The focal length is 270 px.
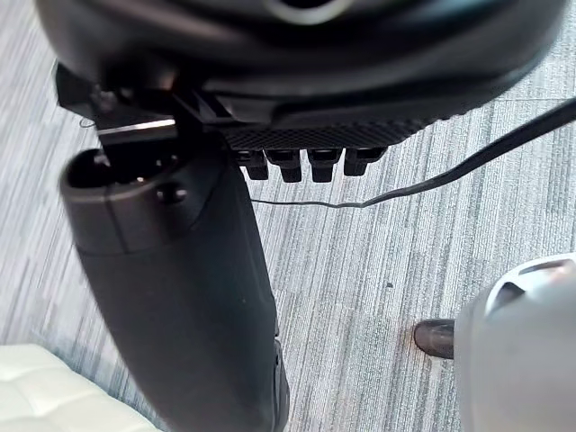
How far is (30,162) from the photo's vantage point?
119.4 centimetres

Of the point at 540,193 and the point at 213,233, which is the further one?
the point at 540,193

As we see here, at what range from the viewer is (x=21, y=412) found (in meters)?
0.467

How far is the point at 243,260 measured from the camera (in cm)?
6.6

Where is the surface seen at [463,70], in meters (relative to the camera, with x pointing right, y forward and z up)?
(0.029, 0.046, 0.025)

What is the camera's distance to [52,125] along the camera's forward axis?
46.21 inches

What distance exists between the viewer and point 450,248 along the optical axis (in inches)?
21.06

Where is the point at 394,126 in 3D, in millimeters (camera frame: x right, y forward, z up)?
(22, 60, 21)

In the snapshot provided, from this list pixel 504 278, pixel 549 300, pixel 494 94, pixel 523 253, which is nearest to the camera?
pixel 494 94

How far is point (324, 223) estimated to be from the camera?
631 mm

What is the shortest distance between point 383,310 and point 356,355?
10.8 cm

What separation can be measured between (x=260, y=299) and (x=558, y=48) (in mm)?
795

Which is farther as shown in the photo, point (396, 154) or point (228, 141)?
point (396, 154)

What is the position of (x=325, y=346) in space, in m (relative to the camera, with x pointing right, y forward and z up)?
(0.068, 0.584, -0.270)

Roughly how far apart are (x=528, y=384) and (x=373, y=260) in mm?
448

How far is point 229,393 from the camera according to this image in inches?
2.53

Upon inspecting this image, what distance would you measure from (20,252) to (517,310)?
60.80 inches

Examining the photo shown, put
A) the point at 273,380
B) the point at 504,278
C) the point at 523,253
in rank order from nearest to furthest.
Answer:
1. the point at 273,380
2. the point at 504,278
3. the point at 523,253

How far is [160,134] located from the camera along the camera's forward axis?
5.1 centimetres

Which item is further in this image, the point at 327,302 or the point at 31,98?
the point at 31,98

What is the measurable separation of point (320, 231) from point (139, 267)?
58.9cm

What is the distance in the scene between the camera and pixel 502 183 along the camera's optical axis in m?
0.525

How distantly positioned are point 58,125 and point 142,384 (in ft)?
5.011
